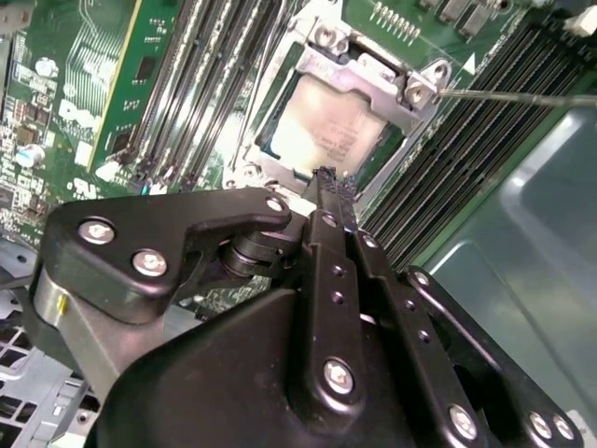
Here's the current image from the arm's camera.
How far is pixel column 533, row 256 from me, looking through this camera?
15.6 centimeters.
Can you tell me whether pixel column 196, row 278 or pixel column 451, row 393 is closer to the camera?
Pixel column 451, row 393.
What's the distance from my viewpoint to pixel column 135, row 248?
7.2 centimeters.
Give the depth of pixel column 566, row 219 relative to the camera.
15.1 centimeters.
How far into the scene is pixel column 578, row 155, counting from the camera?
16.0 centimeters.
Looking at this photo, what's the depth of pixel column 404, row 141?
16.9 centimeters.
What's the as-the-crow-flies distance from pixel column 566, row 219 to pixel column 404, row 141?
7.4 centimeters.
